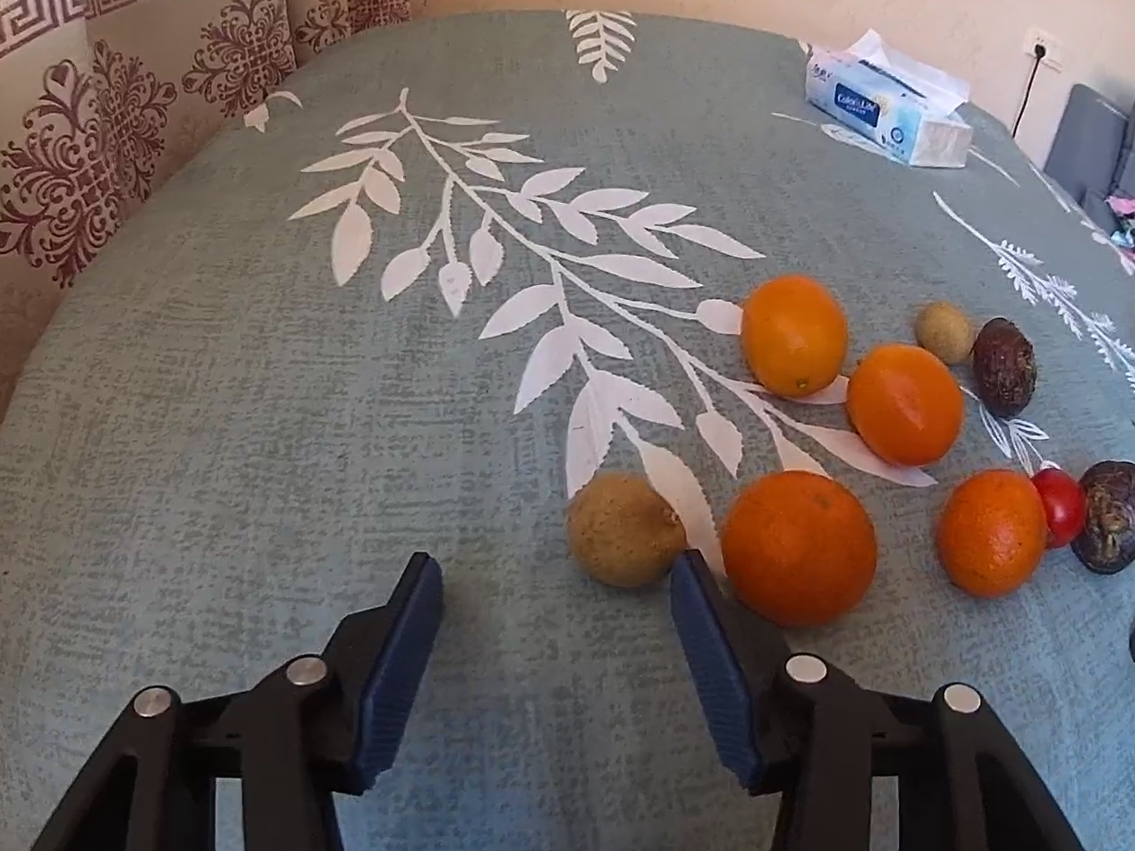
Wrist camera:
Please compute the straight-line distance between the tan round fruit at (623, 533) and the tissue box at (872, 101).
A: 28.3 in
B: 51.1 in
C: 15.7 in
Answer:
C: 15.7 in
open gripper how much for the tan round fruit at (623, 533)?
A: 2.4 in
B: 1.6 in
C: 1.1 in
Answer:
C: 1.1 in
